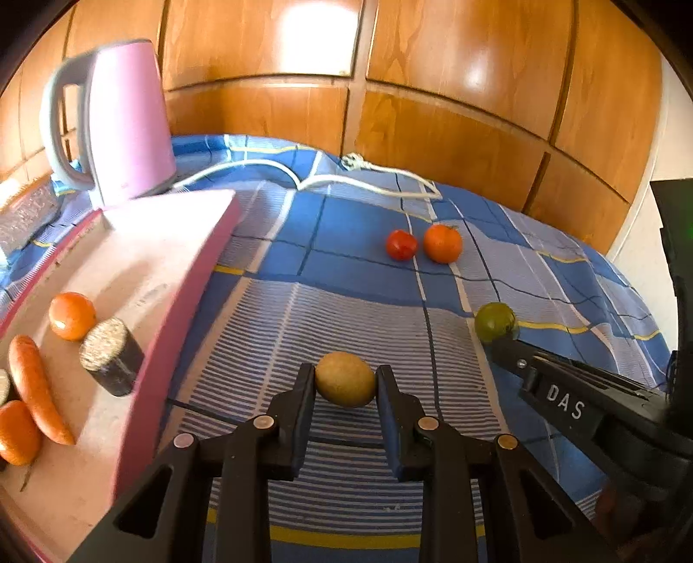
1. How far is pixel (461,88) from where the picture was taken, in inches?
11.9 inches
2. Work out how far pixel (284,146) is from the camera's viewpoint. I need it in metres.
0.386 metres
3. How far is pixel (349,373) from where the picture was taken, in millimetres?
108 millimetres
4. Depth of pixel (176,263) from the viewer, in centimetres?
17.9 centimetres
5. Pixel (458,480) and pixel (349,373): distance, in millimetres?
65 millimetres
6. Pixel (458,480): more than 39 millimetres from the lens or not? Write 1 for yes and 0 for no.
1
